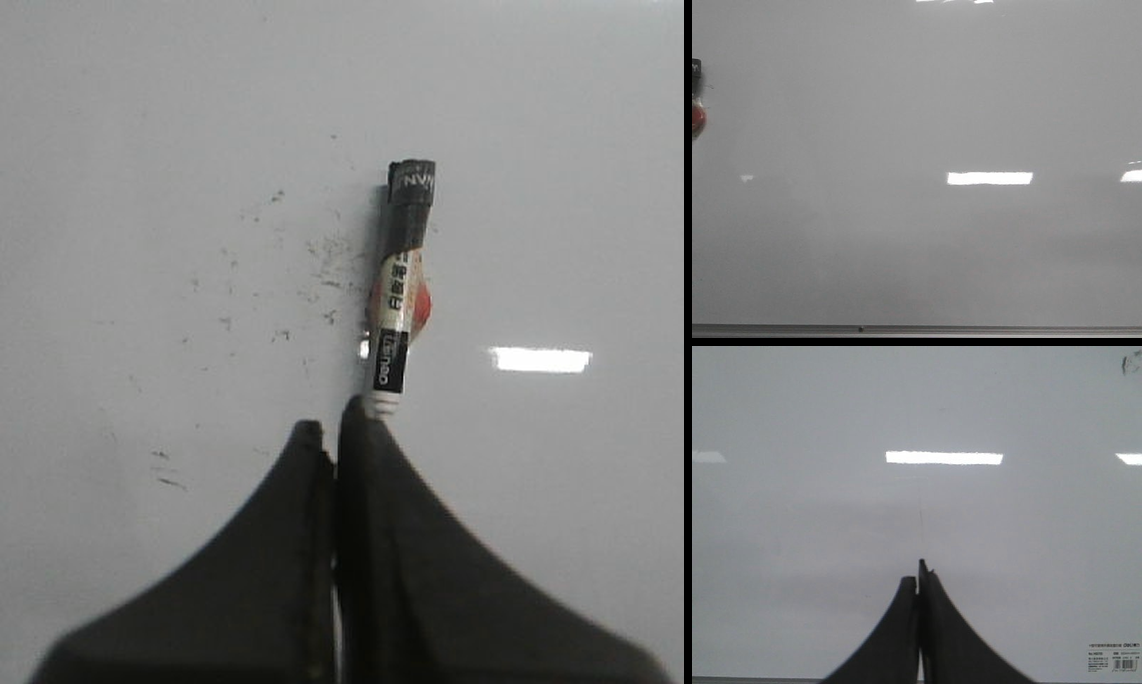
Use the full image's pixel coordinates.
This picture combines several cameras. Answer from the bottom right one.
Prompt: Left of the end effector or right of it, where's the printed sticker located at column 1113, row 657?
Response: Right

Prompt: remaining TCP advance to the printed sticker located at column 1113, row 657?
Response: Approximately 16.3cm

